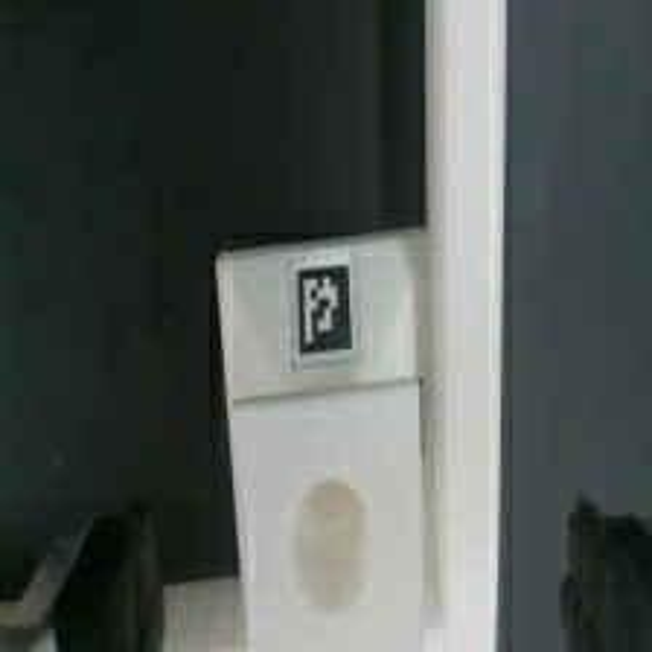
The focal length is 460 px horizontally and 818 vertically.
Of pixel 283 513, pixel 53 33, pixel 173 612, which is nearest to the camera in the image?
pixel 283 513

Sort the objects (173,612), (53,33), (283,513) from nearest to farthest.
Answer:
(283,513), (53,33), (173,612)

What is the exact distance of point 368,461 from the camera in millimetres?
140

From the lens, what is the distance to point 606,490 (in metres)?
0.212

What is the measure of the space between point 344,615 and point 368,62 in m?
0.117

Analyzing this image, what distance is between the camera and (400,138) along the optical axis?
187 mm

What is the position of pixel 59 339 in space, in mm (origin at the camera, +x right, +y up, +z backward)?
(-116, -4, -197)

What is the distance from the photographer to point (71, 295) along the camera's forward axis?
19.5 centimetres

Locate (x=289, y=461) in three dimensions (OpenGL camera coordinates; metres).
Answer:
(-0.013, -0.024, -0.140)

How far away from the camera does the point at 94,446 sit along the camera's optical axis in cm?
20.5

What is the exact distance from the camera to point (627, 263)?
7.72 inches

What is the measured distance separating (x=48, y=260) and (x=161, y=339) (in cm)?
4.9

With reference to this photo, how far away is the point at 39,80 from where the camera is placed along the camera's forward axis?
18.2cm

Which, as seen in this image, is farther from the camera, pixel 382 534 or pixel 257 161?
pixel 257 161

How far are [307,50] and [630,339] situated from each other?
15.5cm

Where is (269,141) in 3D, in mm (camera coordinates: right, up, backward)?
(-25, 41, -187)

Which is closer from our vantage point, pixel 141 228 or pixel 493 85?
pixel 493 85

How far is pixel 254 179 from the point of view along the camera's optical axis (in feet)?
0.619

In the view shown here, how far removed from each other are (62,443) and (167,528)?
1.96 inches

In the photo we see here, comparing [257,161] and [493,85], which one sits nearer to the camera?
[493,85]

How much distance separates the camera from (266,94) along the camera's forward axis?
18.4 cm

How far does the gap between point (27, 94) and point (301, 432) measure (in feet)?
0.455

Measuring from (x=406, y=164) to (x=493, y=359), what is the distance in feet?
0.183
